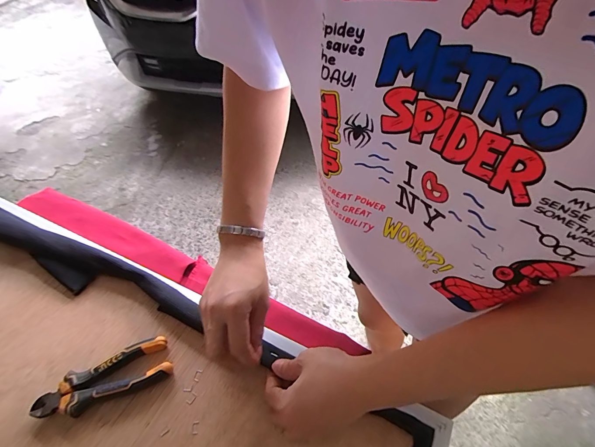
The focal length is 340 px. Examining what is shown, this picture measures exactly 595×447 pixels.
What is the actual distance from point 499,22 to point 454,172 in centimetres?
9.1

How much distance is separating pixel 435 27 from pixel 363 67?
52 millimetres

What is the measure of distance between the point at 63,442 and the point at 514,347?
459 millimetres

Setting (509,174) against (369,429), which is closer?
(509,174)

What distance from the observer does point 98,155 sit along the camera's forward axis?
6.028ft

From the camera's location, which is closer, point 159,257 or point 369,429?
point 369,429

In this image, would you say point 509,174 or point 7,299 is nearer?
point 509,174

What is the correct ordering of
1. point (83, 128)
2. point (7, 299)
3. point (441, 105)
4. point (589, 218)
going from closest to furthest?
point (589, 218)
point (441, 105)
point (7, 299)
point (83, 128)

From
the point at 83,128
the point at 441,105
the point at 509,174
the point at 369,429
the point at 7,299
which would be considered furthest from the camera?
the point at 83,128

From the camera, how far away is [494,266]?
242 millimetres

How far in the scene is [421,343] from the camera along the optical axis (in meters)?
0.285

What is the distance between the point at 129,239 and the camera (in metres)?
0.580

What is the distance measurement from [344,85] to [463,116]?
87 millimetres

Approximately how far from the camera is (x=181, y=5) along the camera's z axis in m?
1.396

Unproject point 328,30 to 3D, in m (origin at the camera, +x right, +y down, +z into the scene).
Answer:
(0.021, -0.129, 0.224)

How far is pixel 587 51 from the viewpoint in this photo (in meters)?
0.151

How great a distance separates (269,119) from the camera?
1.289 feet

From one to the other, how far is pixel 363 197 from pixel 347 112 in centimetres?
9.0

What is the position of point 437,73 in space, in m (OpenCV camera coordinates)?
(0.089, -0.096, 0.214)

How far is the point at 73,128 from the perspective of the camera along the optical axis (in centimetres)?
203.3

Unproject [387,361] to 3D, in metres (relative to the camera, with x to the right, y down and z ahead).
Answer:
(0.077, 0.118, 0.288)

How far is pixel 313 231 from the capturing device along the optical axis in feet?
4.759

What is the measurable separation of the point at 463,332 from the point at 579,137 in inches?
6.63
